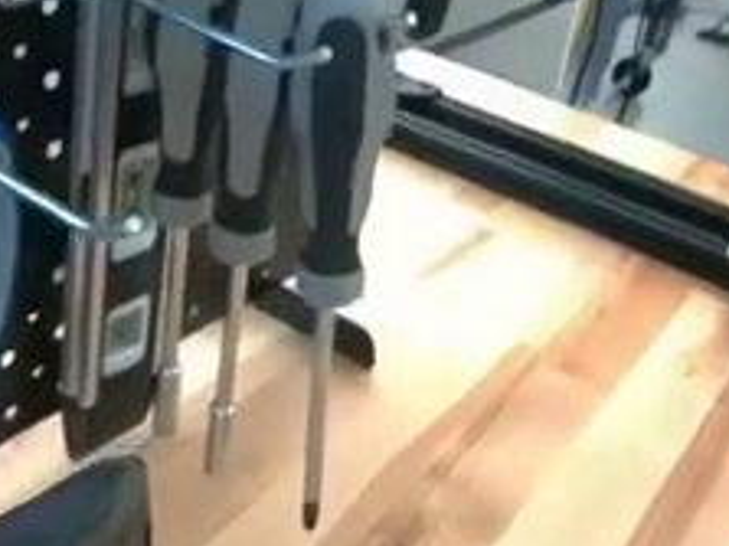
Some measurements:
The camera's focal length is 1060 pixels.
Input: Tell me the distance between the camera and pixel (720, 44).
Output: From the viewpoint of this photo, pixel (720, 44) is 370.2 cm away.
Input: how far is it pixel (465, 531) to pixel (720, 44)
Output: Pixel (465, 531) and pixel (720, 44) sit about 359.4 cm from each other.
Input: How far from the camera would you say pixel (125, 73) is?
Output: Pixel (125, 73) is at a depth of 34.6 cm.
